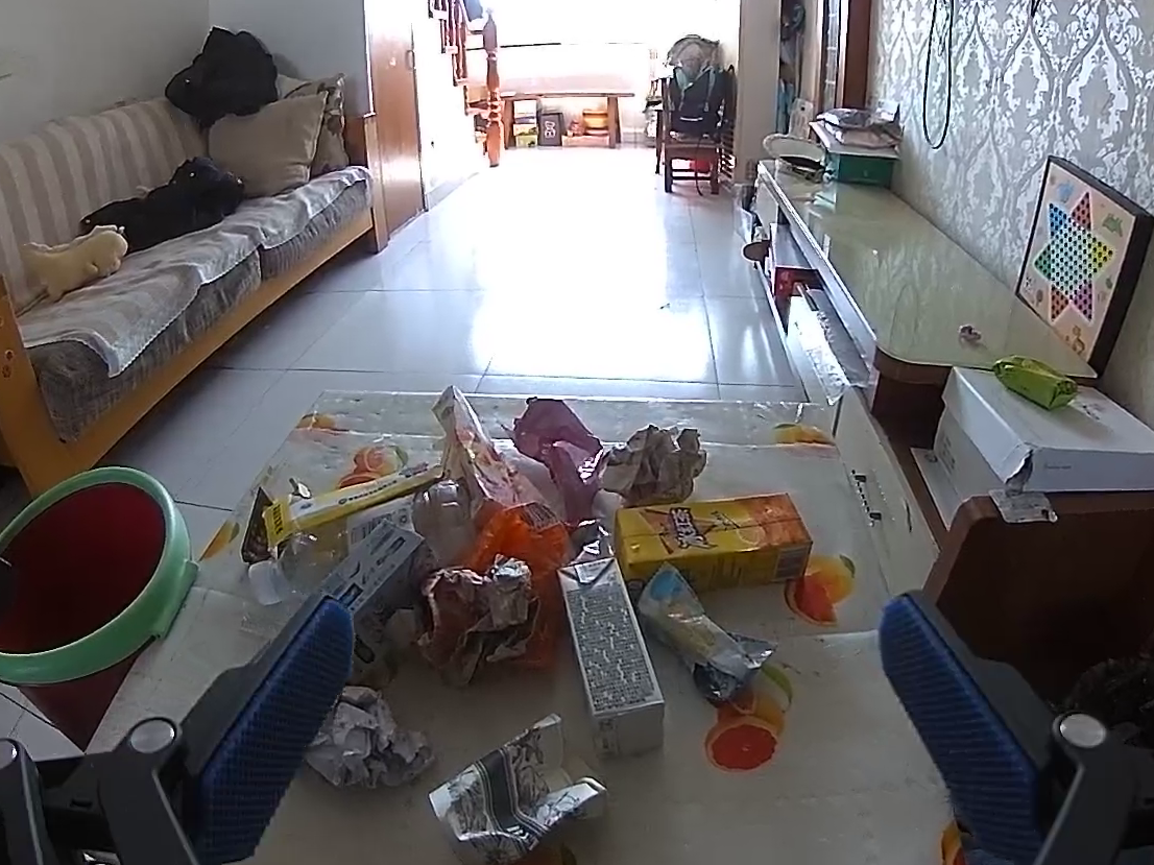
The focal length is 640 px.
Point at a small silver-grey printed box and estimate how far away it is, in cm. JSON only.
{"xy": [616, 663], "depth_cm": 32.0}
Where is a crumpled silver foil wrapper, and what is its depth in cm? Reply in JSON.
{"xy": [514, 797], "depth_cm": 27.3}
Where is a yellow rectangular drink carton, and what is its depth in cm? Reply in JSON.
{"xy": [708, 536], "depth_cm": 42.6}
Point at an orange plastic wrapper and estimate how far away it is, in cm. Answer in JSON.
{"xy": [524, 536], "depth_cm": 39.0}
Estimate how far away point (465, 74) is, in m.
3.50
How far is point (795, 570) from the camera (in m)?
0.43
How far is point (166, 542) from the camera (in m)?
0.41
